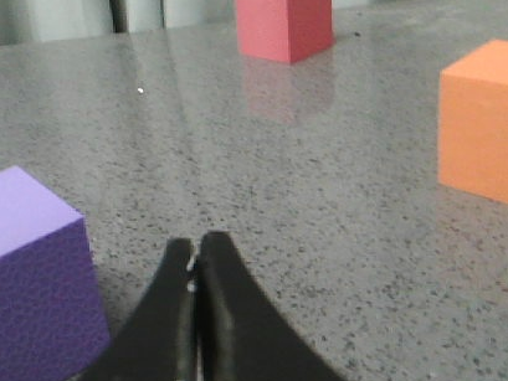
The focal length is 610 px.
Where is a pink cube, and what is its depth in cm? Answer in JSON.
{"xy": [285, 14], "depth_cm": 50.8}
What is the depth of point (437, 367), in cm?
21.1
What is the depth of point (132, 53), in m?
0.612
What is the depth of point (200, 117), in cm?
44.1
